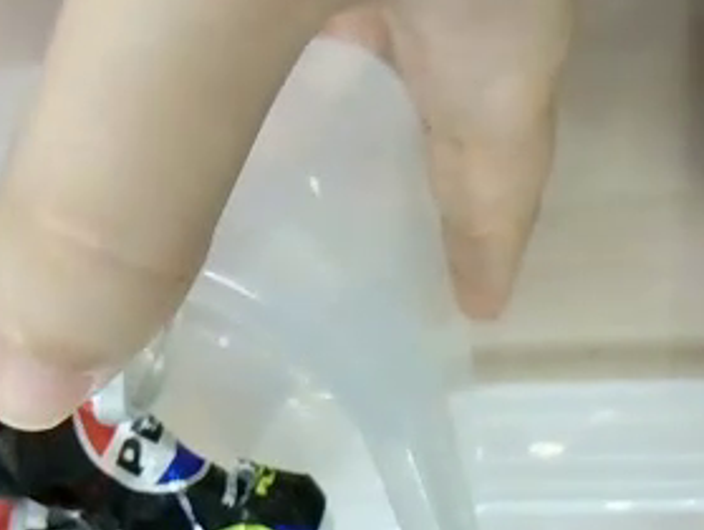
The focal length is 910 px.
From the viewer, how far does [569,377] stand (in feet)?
1.426

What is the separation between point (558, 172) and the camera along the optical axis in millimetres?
376

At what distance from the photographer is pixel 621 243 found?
388 millimetres

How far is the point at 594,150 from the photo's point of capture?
367 millimetres

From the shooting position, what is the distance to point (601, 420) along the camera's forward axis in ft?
1.405

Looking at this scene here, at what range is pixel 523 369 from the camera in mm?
437

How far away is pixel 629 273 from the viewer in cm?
39.6
